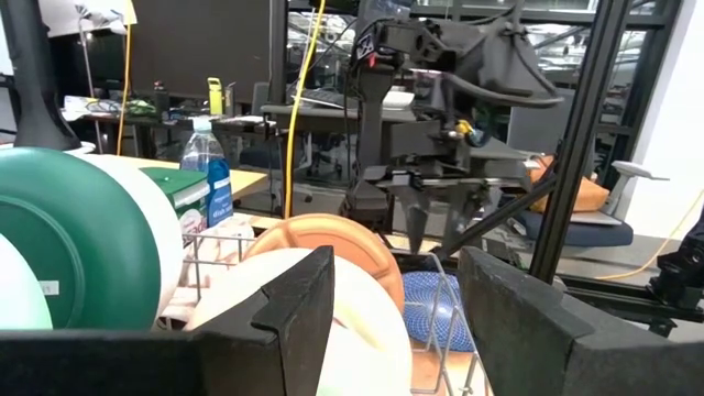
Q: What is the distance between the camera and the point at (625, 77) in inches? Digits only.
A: 122.5
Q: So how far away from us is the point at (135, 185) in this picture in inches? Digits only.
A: 14.7
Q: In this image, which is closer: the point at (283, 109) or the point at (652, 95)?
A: point at (283, 109)
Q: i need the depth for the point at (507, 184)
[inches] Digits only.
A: 14.0
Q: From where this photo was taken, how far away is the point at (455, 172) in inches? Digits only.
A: 14.9
